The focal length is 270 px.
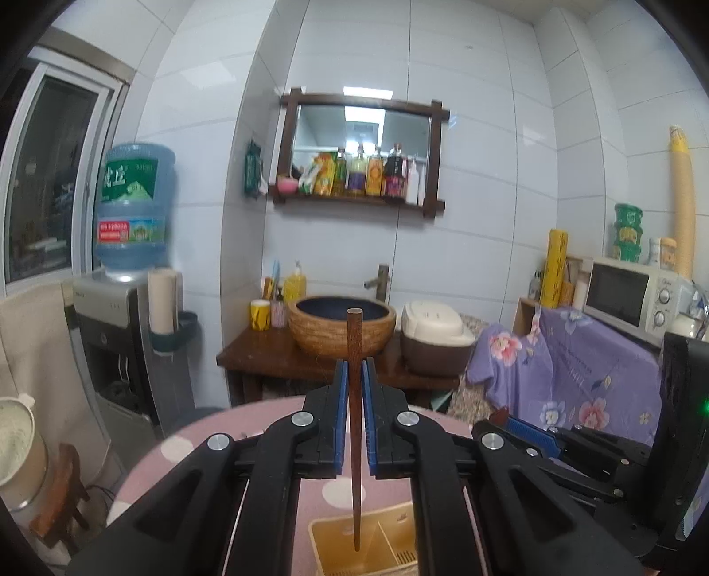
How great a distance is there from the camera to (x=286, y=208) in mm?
1140

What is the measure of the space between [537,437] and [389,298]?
3.607 ft

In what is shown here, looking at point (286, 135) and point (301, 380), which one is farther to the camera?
point (286, 135)

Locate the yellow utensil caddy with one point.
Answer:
[324, 545]

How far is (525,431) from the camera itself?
14.1 centimetres

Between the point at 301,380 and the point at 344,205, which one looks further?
the point at 344,205

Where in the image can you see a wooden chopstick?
(355,426)

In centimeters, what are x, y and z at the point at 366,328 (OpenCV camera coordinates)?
(3.4, 9.3, 81.7)

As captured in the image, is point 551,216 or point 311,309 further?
point 551,216

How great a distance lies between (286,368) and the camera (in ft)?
2.588

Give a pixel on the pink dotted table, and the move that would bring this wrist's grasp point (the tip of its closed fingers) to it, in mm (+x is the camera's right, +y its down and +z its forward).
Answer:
[177, 448], offset (-341, 254, 248)

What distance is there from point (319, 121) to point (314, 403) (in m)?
1.290

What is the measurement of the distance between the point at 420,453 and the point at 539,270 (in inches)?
58.60

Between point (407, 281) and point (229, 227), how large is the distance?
78.1 cm

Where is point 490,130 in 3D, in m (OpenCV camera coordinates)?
(0.671, -0.831, 1.041)

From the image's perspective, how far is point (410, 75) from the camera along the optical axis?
98.6cm

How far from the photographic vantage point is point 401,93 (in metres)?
1.012

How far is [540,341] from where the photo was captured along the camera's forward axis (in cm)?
94.8

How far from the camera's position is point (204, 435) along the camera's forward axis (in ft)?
1.430

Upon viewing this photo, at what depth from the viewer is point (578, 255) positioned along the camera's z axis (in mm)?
968
